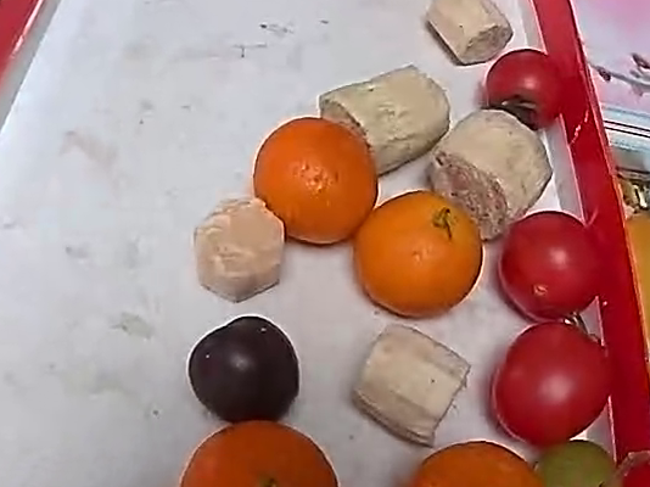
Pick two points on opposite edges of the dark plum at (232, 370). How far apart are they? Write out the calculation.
Actual size ≈ 2.6 cm
Edge pixels: (187, 373), (298, 366)
Apparent size = √((298 - 187)² + (373 - 366)²) = 111 px
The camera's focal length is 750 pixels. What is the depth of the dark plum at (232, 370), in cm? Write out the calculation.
Depth = focal length × actual size / apparent size = 750 × 2.6 / 111 = 17.6 cm
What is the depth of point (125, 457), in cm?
18.3
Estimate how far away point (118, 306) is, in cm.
20.5
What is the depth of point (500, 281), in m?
0.221
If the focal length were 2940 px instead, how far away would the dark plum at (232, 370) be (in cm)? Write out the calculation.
Depth = focal length × actual size / apparent size = 2940 × 2.6 / 111 = 68.9 cm
